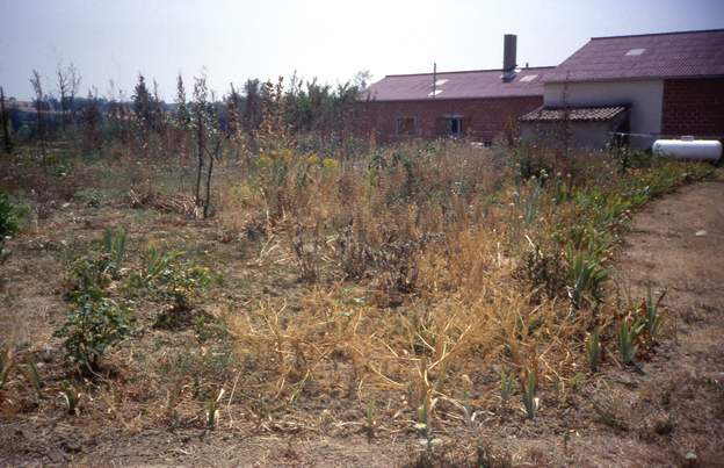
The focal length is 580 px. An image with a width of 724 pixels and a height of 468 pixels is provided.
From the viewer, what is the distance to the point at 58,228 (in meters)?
7.14

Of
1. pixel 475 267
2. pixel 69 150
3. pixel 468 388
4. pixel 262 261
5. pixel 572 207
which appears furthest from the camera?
pixel 69 150

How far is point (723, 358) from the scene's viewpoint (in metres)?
3.61

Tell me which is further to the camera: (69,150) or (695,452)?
(69,150)

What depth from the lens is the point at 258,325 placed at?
4.12 m

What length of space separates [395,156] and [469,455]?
675 cm

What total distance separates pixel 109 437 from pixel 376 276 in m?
2.82

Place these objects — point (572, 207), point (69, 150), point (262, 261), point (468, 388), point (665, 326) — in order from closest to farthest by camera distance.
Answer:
point (468, 388)
point (665, 326)
point (262, 261)
point (572, 207)
point (69, 150)

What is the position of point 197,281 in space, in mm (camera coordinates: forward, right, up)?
(4824, -1358, -394)

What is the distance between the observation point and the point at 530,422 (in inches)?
119

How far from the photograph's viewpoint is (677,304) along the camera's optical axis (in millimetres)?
4578

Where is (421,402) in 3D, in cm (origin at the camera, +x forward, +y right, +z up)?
(313, 32, -90)

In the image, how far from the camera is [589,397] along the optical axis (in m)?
3.25

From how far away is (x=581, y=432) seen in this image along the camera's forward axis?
2.92 m

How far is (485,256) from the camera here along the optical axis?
526 centimetres

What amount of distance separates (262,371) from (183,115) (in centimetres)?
556

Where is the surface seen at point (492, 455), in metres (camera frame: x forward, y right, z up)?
(2.70, 0.60, -1.02)

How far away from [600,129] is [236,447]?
19.4 meters

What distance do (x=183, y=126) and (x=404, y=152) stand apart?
4000 mm

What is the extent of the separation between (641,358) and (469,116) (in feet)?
80.6

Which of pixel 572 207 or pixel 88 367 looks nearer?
pixel 88 367

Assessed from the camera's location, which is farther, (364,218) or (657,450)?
(364,218)

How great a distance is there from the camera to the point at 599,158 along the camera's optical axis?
34.4 feet
